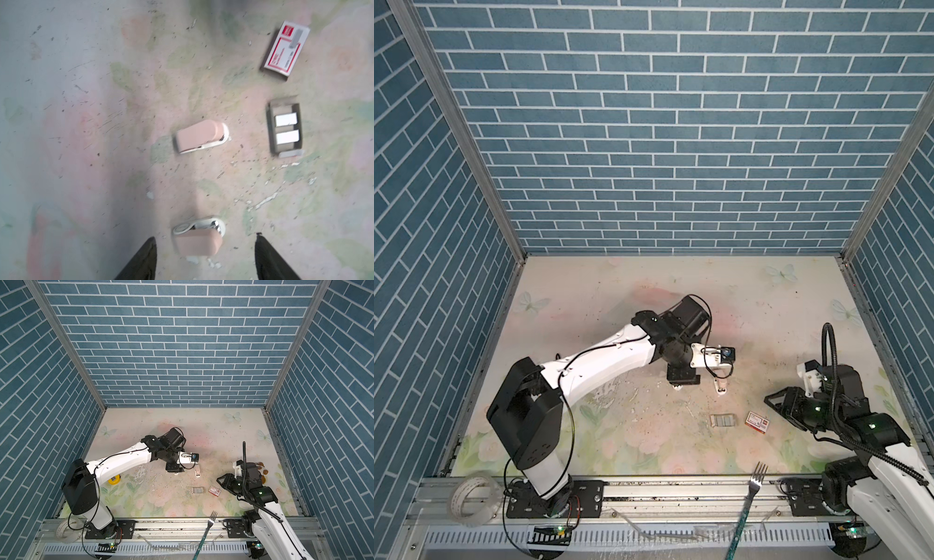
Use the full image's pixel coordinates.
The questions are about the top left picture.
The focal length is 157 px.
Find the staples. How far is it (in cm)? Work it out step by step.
Pixel: (286, 120)
Edge pixels: (275, 121), (296, 118)
Size in the image = sqrt((296 - 275)^2 + (121 - 118)^2) = 21 px
Actual size ≈ 2.5 cm
Depth = focal length * actual size / size in the image = 157 * 2.5 / 21 = 18.7 cm
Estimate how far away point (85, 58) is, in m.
0.24
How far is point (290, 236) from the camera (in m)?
0.20
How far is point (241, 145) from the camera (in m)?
0.20
